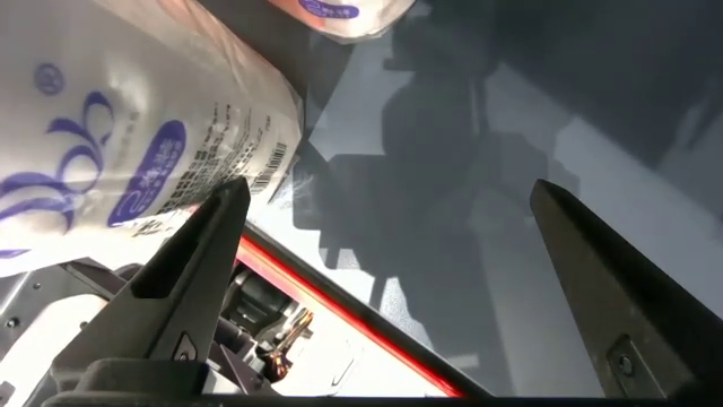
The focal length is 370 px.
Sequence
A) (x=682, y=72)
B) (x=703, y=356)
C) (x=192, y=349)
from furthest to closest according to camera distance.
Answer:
(x=682, y=72), (x=192, y=349), (x=703, y=356)

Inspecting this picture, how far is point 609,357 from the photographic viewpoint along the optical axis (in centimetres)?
8.2

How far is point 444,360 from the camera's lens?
0.605 feet

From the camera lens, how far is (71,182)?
0.220 feet

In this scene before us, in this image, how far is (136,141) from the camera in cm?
7.7

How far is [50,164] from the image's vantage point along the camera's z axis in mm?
61

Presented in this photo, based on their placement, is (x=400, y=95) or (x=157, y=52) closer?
(x=157, y=52)

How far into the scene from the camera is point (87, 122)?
0.213ft

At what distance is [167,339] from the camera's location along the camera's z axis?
71 mm

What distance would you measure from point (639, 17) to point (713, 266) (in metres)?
0.12

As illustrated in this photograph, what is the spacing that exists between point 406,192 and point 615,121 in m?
0.10

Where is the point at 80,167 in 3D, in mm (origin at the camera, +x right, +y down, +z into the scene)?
(-51, -6, 67)

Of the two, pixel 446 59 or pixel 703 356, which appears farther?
pixel 446 59

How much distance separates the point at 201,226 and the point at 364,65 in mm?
116

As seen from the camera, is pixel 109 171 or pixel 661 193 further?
pixel 661 193

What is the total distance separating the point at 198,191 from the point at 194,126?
21mm

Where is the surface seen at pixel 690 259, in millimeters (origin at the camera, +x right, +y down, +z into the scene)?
(161, 29, 175)

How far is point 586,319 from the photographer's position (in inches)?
3.61

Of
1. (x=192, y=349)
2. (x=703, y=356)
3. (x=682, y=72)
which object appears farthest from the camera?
(x=682, y=72)

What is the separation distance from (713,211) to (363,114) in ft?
0.57

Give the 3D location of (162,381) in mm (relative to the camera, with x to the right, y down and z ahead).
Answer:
(-32, 30, 60)

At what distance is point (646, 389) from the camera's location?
0.07m
